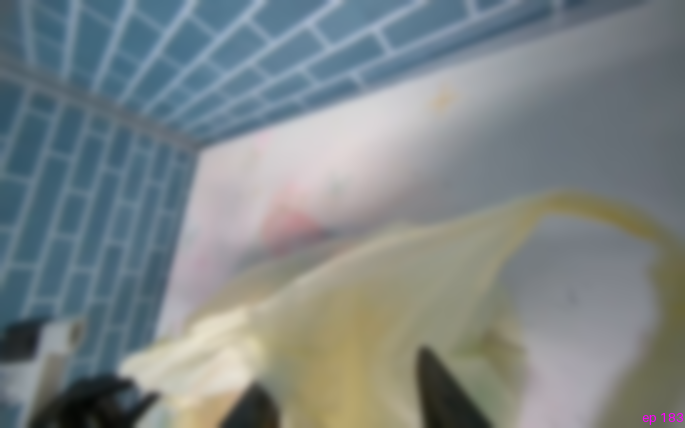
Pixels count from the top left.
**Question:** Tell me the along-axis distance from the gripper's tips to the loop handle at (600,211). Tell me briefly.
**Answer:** Still 8.5cm.

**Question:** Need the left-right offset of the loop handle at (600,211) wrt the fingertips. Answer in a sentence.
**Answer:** That's 17.3cm right.

